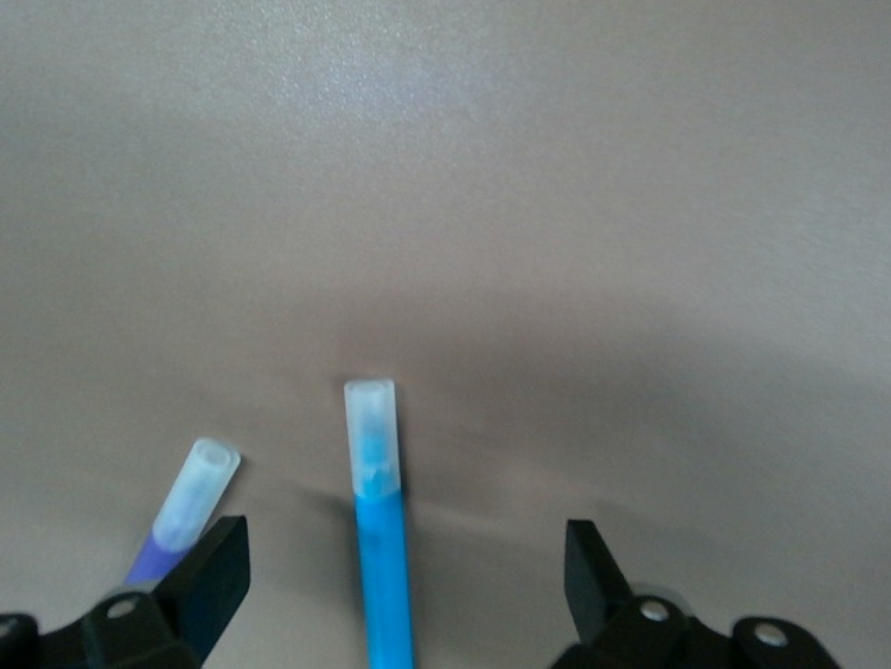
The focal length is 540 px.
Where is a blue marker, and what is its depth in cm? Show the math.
Position in the image: (376, 481)
Opposite edges: (358, 526), (402, 523)
Apparent span = sqrt((402 - 358)**2 + (526 - 523)**2) = 44 px
True span ~ 1.5 cm
Depth = focal length * true span / apparent span = 540 * 1.5 / 44 = 18.4 cm
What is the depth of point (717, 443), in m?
0.171
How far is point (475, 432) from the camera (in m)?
0.175
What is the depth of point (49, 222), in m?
0.168
